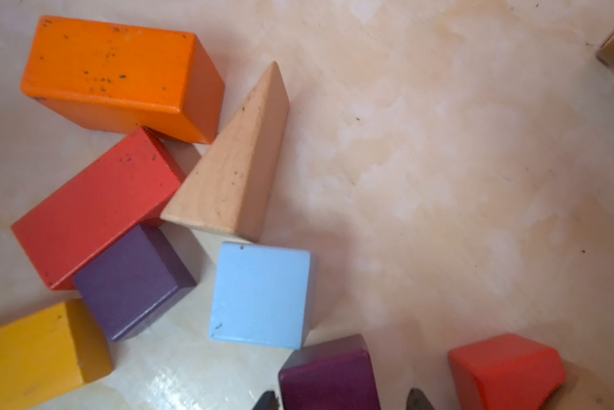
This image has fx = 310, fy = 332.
Are you pointing at the red arch at <503, 397> closely enough that the miss is under 20 millimetres?
Options: No | Yes
=> No
Looking at this photo, what's the depth of the purple brick at <332, 407>?
Options: 164 millimetres | 95 millimetres | 55 millimetres
=> 95 millimetres
